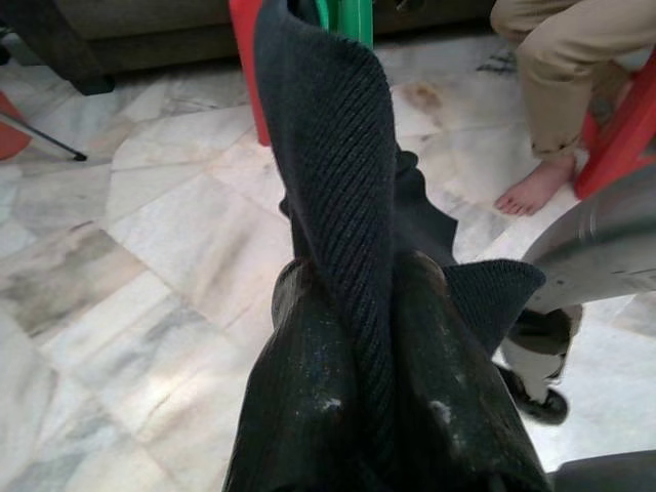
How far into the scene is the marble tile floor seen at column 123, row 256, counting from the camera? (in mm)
1055 mm
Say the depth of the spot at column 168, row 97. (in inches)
54.5 in
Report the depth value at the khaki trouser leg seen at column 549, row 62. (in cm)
73.1 cm
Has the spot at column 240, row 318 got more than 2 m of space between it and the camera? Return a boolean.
false
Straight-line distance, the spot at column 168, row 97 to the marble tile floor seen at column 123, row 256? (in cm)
62.2 cm
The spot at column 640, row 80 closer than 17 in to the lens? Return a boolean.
false
